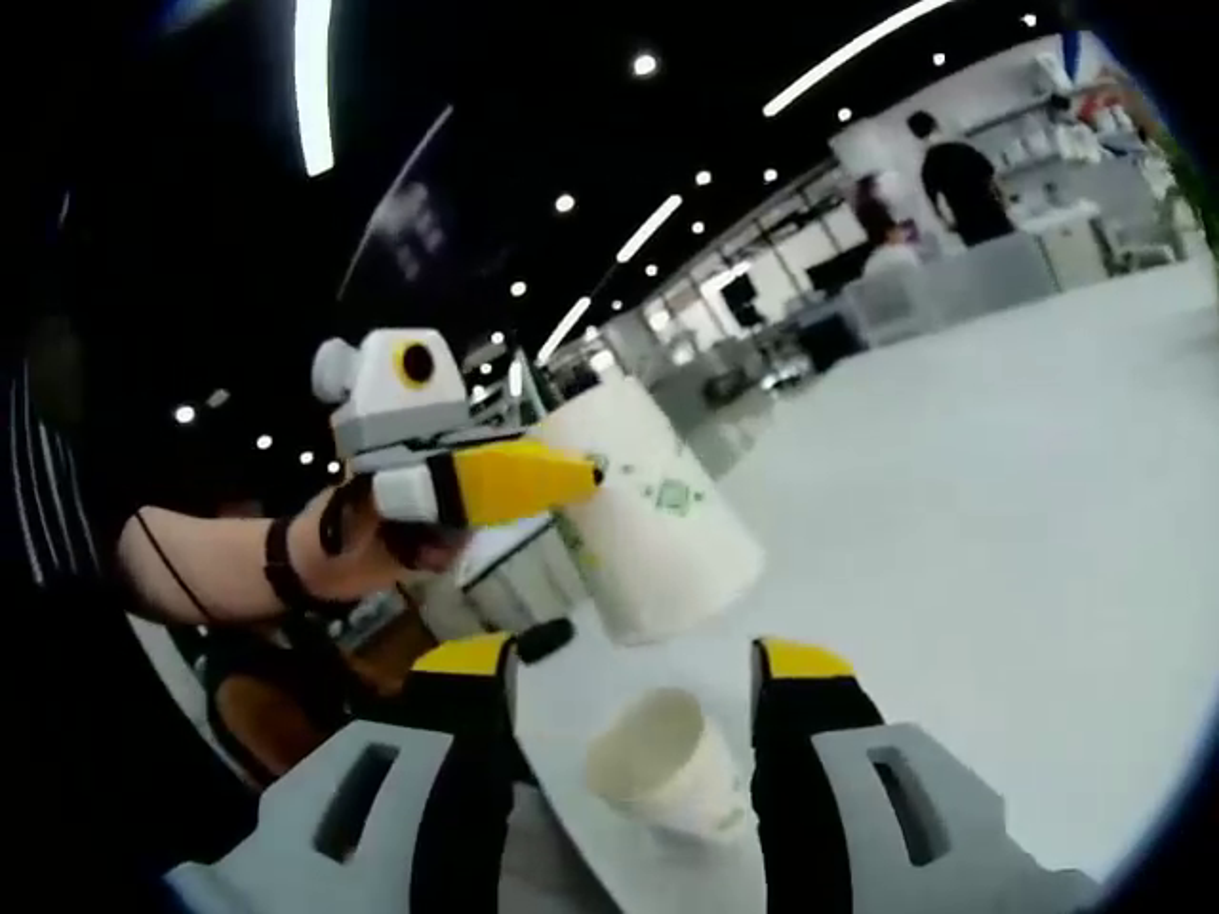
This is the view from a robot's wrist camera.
**Question:** Determine whether the white paper cup near (661, 547) is narrower than 30 millimeters.
(1) Yes
(2) No
**Answer:** (2)

**Question:** Estimate the actual length of the white paper cup near (661, 547).
(1) 62 millimeters
(2) 177 millimeters
(3) 88 millimeters
(4) 125 millimeters
**Answer:** (3)

